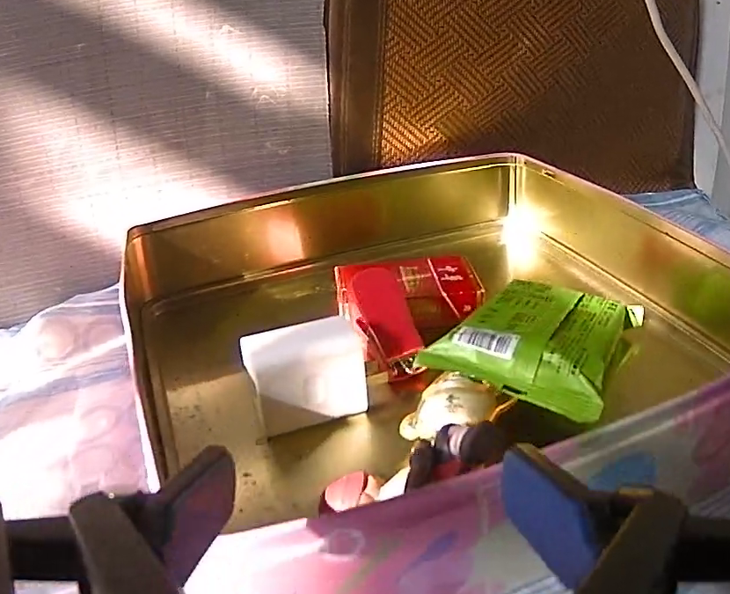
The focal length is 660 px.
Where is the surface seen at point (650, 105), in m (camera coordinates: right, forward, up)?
(0.262, 0.547, 0.178)

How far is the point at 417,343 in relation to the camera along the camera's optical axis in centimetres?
34.5

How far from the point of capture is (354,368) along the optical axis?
31.7 centimetres

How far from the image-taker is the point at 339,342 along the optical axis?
1.031 ft

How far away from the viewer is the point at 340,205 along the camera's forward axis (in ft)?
1.573

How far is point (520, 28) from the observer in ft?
1.519

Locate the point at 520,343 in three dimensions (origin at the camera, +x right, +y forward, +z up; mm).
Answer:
(76, 315, -23)

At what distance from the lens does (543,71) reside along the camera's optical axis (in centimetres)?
48.9

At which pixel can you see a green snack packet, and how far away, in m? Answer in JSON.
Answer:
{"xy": [526, 348], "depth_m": 0.311}

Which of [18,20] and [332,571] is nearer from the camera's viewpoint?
[332,571]

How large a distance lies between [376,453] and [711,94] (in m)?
0.508

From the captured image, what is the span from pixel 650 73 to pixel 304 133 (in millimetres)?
320

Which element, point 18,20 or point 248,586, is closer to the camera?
point 248,586

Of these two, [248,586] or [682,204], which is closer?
[248,586]

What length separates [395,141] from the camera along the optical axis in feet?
1.574

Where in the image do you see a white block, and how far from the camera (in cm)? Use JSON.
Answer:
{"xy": [314, 375], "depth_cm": 31.1}

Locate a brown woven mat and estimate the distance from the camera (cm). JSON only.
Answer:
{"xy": [512, 53], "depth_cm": 47.2}

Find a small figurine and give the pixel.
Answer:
(450,422)

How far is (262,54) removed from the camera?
43.0cm

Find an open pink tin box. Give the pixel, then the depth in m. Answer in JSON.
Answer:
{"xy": [626, 451], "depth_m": 0.213}

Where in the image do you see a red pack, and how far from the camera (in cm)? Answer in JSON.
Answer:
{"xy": [424, 286], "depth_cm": 41.1}

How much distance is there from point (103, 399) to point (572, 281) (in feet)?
1.057

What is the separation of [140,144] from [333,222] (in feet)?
0.499
